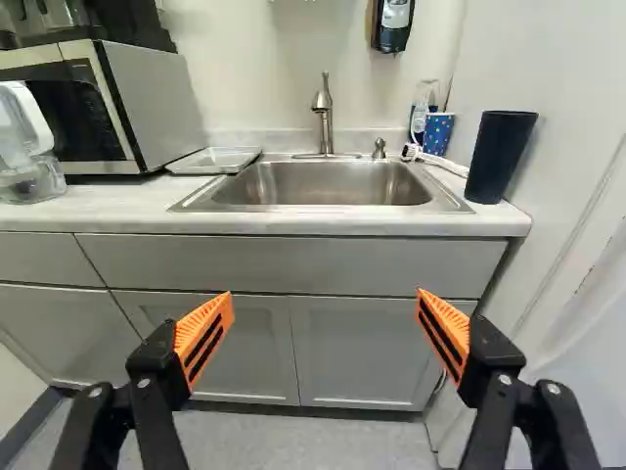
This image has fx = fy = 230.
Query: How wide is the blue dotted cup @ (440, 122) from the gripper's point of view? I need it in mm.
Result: 81
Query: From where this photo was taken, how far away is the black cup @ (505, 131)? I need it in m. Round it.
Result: 0.41
